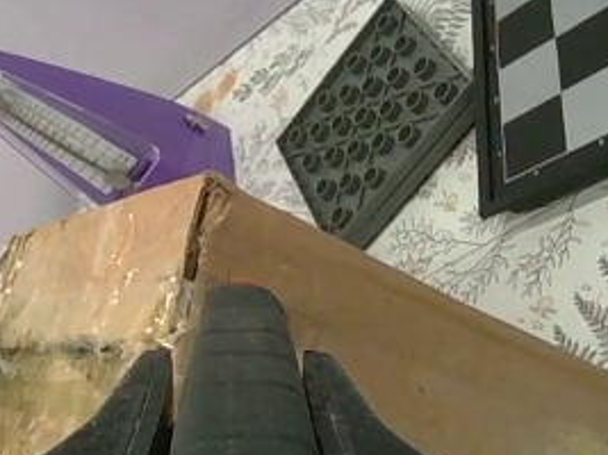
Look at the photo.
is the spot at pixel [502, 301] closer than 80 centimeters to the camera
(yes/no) yes
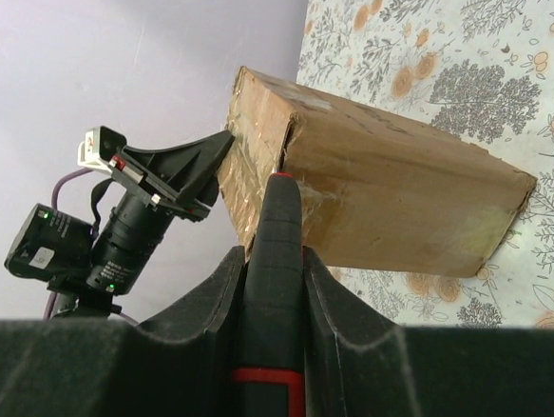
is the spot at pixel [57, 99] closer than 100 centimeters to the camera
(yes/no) yes
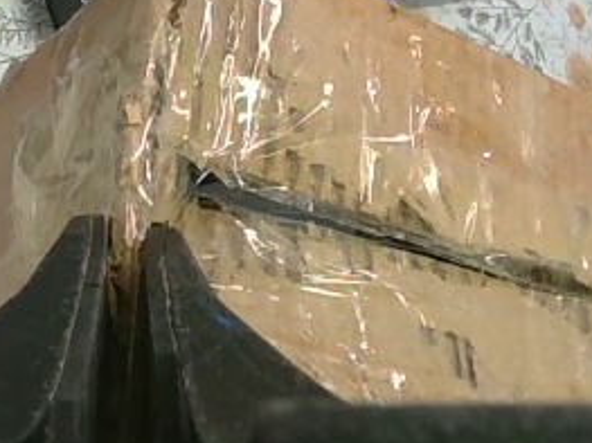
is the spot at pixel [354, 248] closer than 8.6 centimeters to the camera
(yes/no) no
